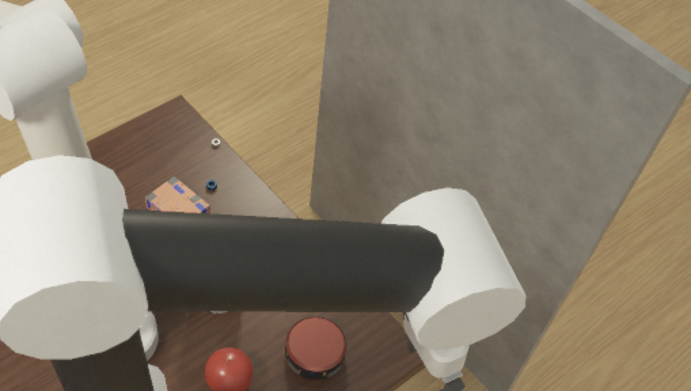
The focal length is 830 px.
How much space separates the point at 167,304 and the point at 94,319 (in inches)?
2.48

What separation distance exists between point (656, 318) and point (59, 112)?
1.61 meters

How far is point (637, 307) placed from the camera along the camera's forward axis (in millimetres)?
2009

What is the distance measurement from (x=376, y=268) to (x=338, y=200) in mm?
1254

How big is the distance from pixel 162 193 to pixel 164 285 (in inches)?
27.35

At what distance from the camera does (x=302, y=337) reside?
3.761 feet

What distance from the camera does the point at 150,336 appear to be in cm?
112.4

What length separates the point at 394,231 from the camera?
741 millimetres

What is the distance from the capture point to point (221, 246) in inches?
25.17

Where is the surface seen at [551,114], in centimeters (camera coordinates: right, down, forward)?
(31.0, -12.1, 128.2)

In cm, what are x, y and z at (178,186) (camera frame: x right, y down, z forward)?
(-26.6, -1.4, 130.0)

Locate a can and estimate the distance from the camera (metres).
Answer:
(315, 348), 1.138 metres

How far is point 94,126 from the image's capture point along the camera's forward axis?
2.20m

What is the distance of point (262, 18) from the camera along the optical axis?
253.3 cm

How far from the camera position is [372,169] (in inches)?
69.69
